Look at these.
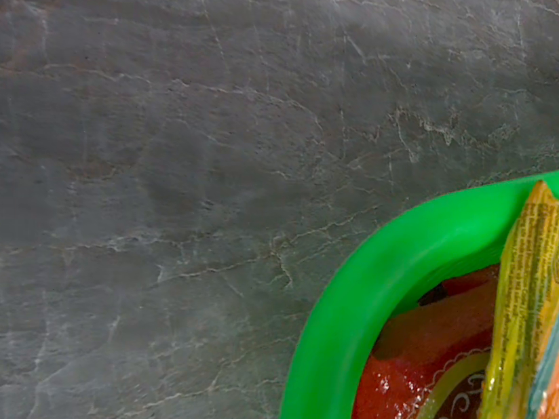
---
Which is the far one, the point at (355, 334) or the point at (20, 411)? I'd go with the point at (20, 411).
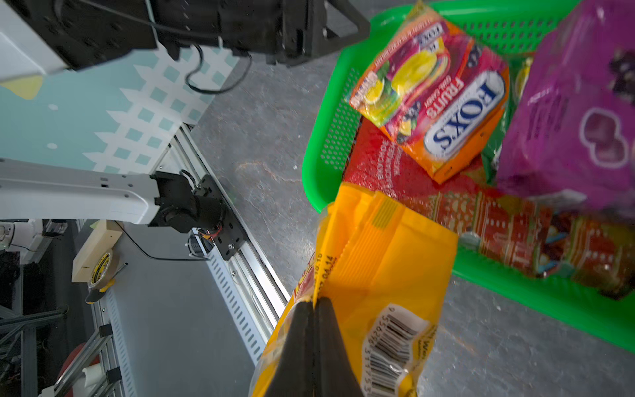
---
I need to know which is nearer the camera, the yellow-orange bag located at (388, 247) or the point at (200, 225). Pretty sure it's the yellow-orange bag located at (388, 247).
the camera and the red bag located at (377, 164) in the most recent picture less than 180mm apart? No
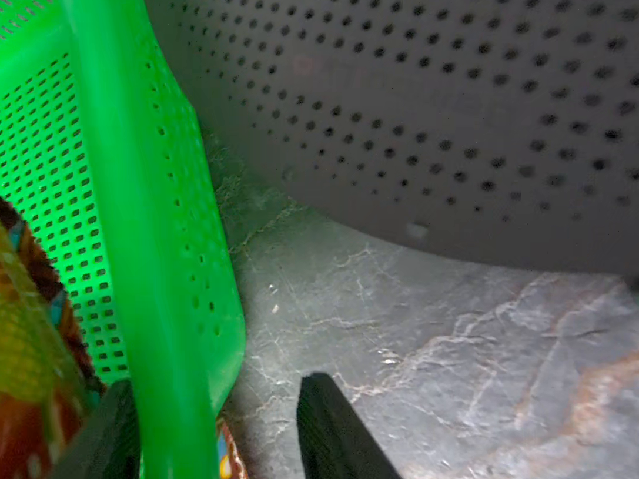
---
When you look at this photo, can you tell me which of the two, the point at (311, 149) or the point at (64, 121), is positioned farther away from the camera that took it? The point at (64, 121) lies farther out.
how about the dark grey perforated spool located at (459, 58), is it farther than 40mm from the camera Yes
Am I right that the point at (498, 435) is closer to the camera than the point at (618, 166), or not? No
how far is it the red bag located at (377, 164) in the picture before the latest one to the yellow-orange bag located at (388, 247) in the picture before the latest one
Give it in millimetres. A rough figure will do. Roughly 214mm in a straight line.
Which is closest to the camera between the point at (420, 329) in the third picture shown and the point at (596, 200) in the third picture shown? That's the point at (596, 200) in the third picture shown.
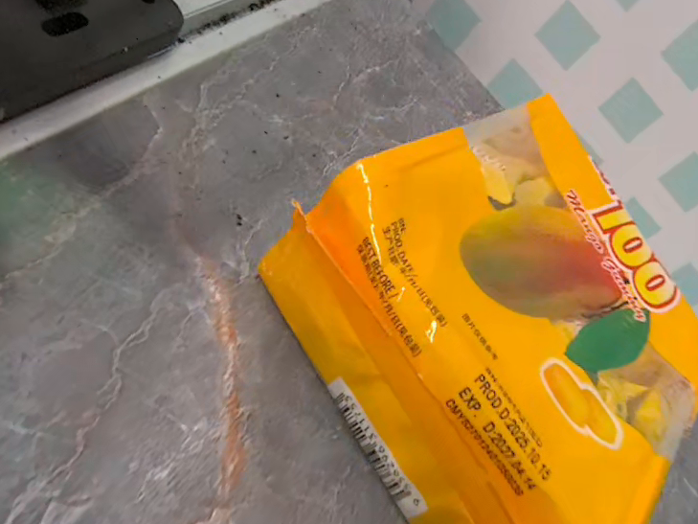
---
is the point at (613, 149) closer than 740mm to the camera Yes
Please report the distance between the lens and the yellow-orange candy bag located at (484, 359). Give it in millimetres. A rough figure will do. Roughly 182mm.
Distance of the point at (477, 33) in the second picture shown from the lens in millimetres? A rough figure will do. Approximately 256mm.
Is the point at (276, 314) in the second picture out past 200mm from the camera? Yes
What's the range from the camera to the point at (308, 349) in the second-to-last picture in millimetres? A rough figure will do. I'd say 167mm.
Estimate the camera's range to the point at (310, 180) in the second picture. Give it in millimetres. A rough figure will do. Roughly 295mm.
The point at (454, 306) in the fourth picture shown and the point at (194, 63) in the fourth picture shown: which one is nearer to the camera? It looks like the point at (454, 306) in the fourth picture shown is nearer.
